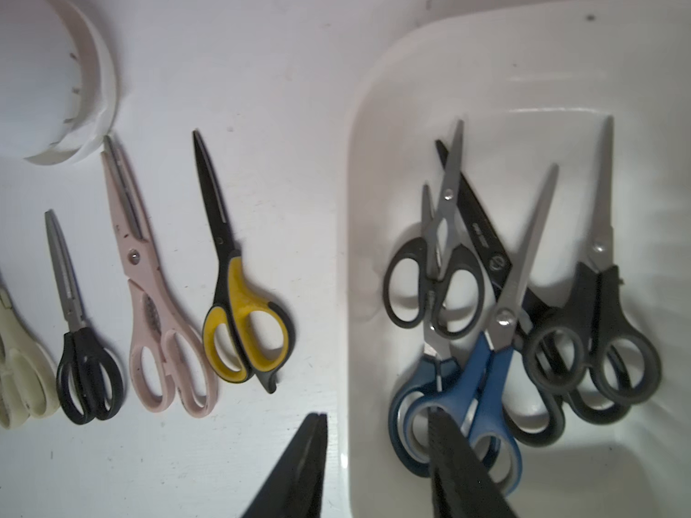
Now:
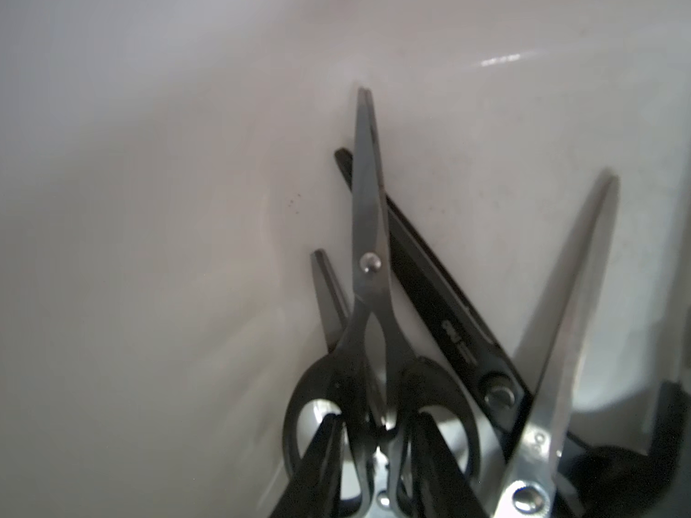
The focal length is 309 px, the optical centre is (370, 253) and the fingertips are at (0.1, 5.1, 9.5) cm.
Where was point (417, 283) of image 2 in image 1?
[465, 205]
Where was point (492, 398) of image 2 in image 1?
[493, 262]
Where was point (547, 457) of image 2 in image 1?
[516, 295]
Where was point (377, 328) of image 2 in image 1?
[444, 225]
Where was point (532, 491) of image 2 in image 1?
[508, 311]
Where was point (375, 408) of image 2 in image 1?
[439, 262]
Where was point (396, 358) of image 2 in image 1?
[453, 238]
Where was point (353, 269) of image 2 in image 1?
[439, 196]
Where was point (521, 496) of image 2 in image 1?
[502, 315]
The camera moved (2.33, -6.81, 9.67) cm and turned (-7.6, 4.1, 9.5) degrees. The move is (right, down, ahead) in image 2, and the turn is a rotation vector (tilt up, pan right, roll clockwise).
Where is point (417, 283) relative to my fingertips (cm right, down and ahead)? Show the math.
In image 1: (465, 205)
Lens distortion: small
Without the rotation = (465, 205) rotated by (7.6, -4.1, -9.5) degrees = (431, 150)
Parallax in y = 150 − 283 = -133 px
Pixels from centre = 150 − 253 = -103 px
Depth = (focal length × move down − pixels from centre × move ahead) ÷ parallax = (309 × (-6.81) − (-103) × 9.67) ÷ (-133) = (-2104.29 − (-996.01)) ÷ (-133) = -1108.28 ÷ (-133) = 8.3 cm
Right of the camera = (x − centre x) × depth ÷ focal length = (417 − 370) × 8.3 ÷ 309 = 1.3 cm
Down from the camera = (y − centre y) × depth ÷ focal length = (283 − 253) × 8.3 ÷ 309 = 0.8 cm
Offset = (right, down, depth) − fingertips = (1.3, 0.8, 8.3) − (0.1, 5.1, 9.5) = (1.2, -4.3, -1.2) cm
If I closed now, would that point be between the fingertips? no
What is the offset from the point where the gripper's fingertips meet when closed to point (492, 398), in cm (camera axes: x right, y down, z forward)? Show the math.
In image 1: (493, 262)
Lens distortion: small
Without the rotation = (493, 262) rotated by (7.6, -4.1, -9.5) degrees = (466, 203)
Parallax in y = 203 − 398 = -195 px
Pixels from centre = 203 − 253 = -50 px
Depth = (focal length × move down − pixels from centre × move ahead) ÷ parallax = (309 × (-6.81) − (-50) × 9.67) ÷ (-195) = (-2104.29 − (-483.5)) ÷ (-195) = -1620.79 ÷ (-195) = 8.3 cm
Right of the camera ≈ 3.3 cm
Down from the camera ≈ 3.6 cm
Offset = (right, down, depth) − fingertips = (3.3, 3.6, 8.3) − (0.1, 5.1, 9.5) = (3.2, -1.5, -1.2) cm
If I closed now, would that point be between the fingertips? no
